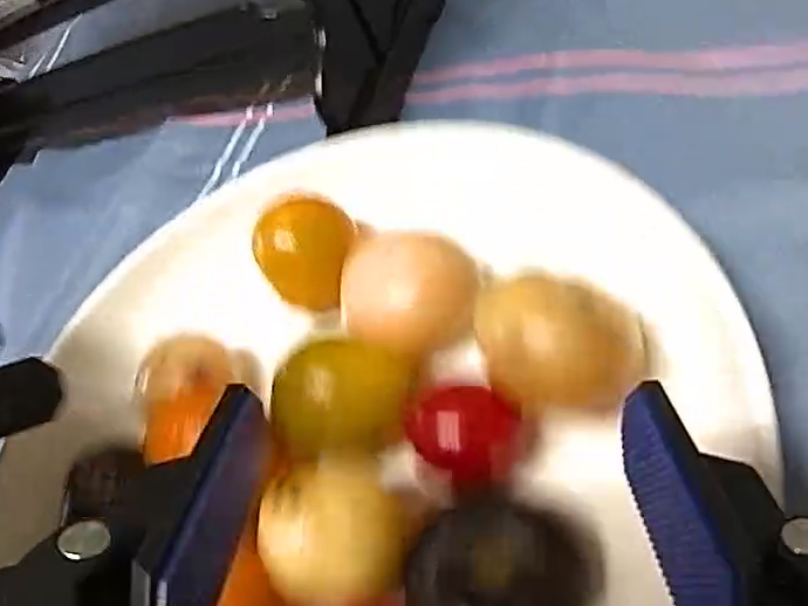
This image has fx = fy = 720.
**If the photo were rotated 360 degrees, which side would the plate at pixel (531,202) end up on, left or right?
(A) right (B) left**
A

**Which side of the image centre is crowded by the plate at pixel (531,202), left or right?
(A) right (B) left**
A

